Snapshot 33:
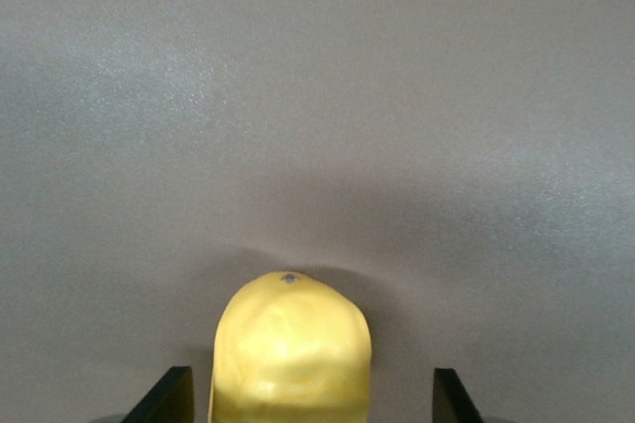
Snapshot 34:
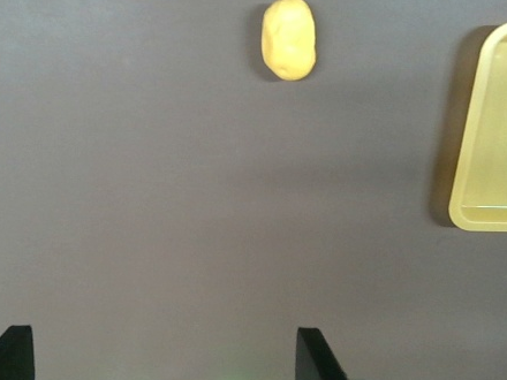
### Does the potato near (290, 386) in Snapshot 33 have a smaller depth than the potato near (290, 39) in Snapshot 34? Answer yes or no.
Yes

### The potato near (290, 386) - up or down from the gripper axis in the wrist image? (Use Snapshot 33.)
up

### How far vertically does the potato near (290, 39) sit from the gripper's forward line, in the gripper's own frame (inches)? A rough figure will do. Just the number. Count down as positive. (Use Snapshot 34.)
-8

